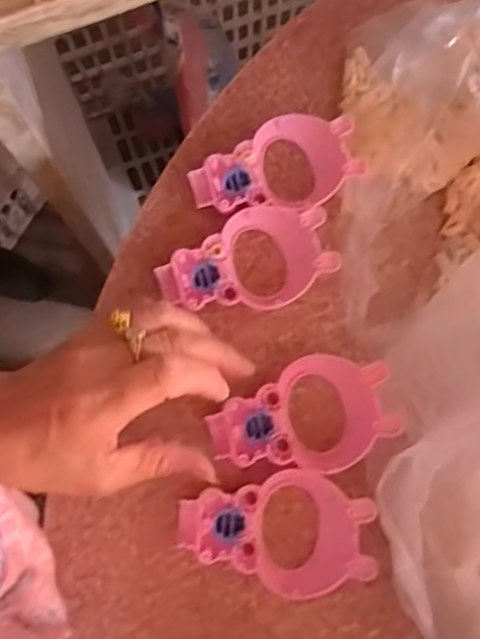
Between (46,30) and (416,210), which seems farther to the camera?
(416,210)

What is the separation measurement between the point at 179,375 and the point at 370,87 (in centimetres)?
23.2

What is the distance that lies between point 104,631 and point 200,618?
0.171 feet

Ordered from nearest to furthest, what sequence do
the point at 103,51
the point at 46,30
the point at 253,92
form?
the point at 46,30 → the point at 253,92 → the point at 103,51

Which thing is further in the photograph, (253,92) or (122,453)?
(253,92)

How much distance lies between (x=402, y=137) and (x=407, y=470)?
200mm

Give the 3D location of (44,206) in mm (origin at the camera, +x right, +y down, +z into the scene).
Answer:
(-379, -222, 1144)

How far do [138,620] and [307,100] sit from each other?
1.072 ft

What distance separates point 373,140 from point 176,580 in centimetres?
28.2

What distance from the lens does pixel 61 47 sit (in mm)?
936

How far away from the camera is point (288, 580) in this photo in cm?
33.5

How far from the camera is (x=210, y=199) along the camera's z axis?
365 millimetres

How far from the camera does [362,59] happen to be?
38.0 cm

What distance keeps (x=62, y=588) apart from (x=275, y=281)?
20.7 cm

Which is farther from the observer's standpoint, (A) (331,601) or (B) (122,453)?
(A) (331,601)

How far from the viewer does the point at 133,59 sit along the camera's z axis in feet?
3.378

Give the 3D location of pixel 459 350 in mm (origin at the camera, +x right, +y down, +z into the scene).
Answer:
(118, 15, 326)

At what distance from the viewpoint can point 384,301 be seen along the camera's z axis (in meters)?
0.373

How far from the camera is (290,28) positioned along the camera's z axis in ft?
1.292

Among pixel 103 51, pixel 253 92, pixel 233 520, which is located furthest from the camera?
pixel 103 51

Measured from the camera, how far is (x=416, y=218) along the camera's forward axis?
375 mm

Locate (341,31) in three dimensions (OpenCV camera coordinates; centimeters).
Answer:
(7.1, -20.0, 39.5)

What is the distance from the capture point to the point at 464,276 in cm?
32.4
